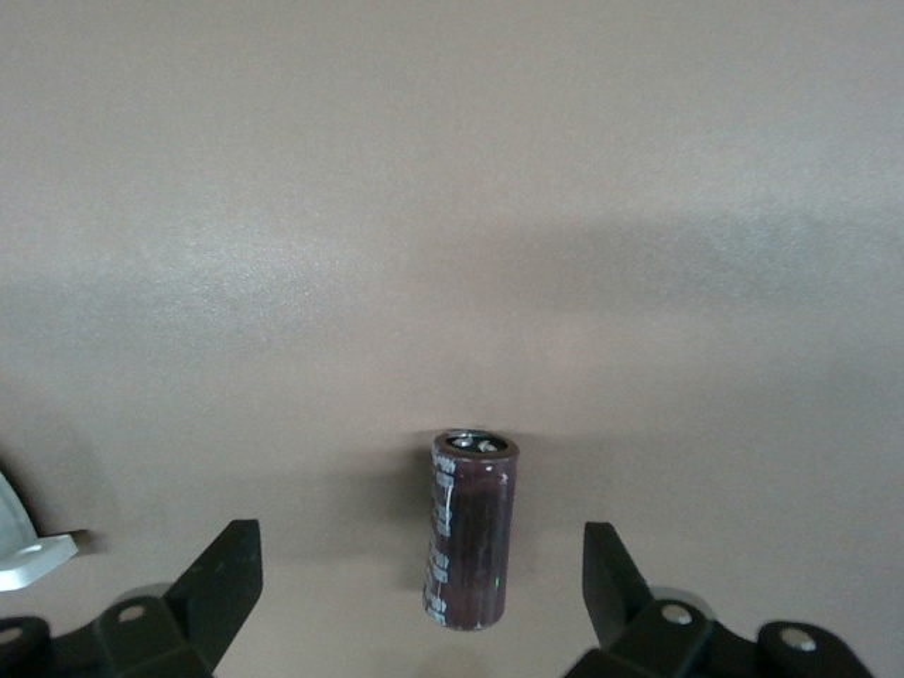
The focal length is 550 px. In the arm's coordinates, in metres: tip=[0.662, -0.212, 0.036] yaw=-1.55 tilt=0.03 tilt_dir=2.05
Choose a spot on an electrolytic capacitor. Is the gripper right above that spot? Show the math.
Electrolytic capacitor: at (471, 530)
Where the gripper would land: (427, 525)
Error right in the picture ~ 0.014 m
Error up in the picture ~ 0.001 m
Picture right, in the arm's axes = (cos(yaw), sin(yaw)) = (cos(-1.55), sin(-1.55)) = (0.021, -1.000)
Picture up, in the arm's axes = (-sin(yaw), cos(yaw)) = (1.000, 0.021)
Move = error right * picture right + error up * picture up = 0.014 * (0.021, -1.000) + 0.001 * (1.000, 0.021) = (0.001, -0.014) m
New position = tip + move = (0.662, -0.212) + (0.001, -0.014) = (0.663, -0.226) m
Length of the move = sqrt(0.001**2 + (-0.014)**2) = 0.014 m
Lined up (within 0.02 m)? 0.014 < 0.02, so yes
